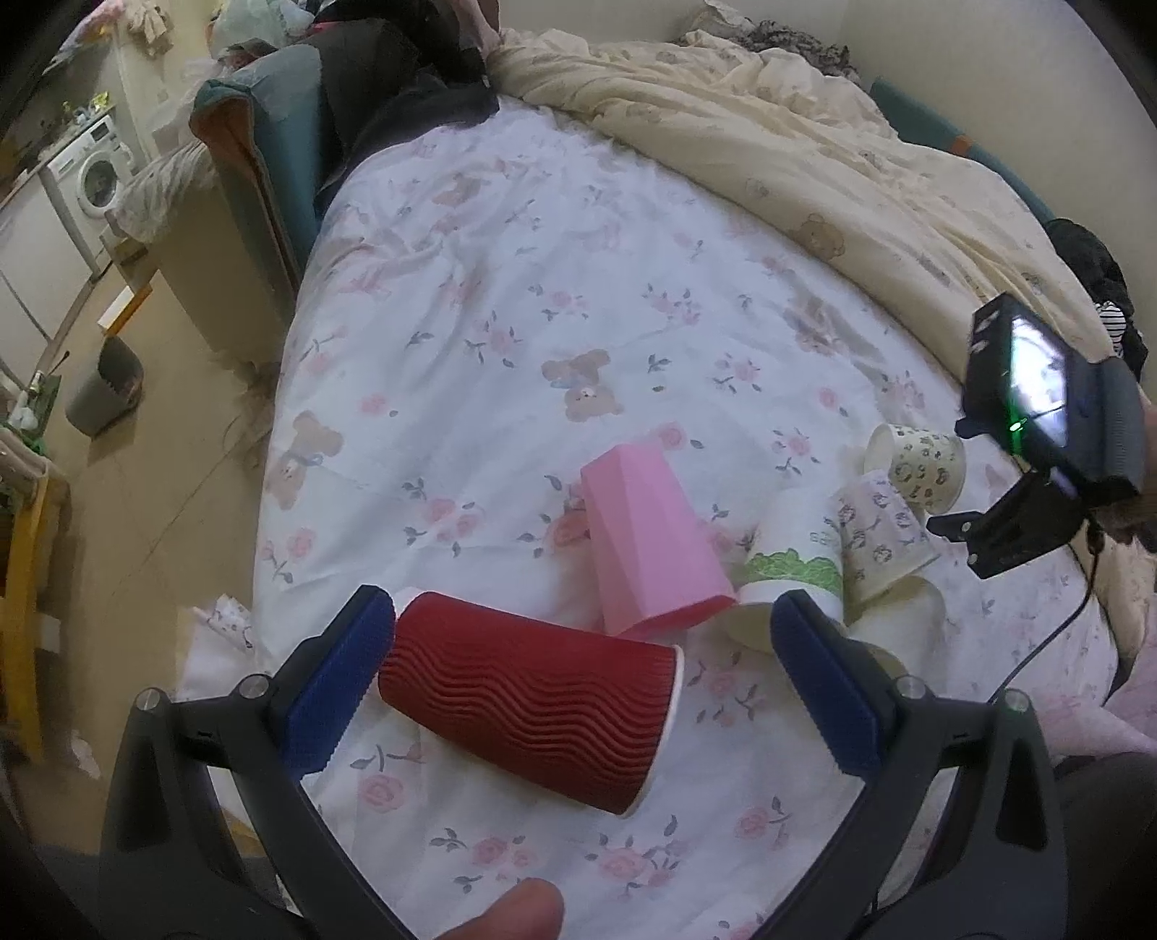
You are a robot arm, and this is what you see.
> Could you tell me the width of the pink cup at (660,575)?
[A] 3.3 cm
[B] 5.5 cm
B
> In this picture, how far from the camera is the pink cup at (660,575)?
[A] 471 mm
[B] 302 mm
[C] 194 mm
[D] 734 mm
C
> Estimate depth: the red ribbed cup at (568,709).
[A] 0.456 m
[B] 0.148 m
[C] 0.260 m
B
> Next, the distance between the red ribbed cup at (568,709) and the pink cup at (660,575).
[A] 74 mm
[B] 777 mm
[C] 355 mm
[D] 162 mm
A
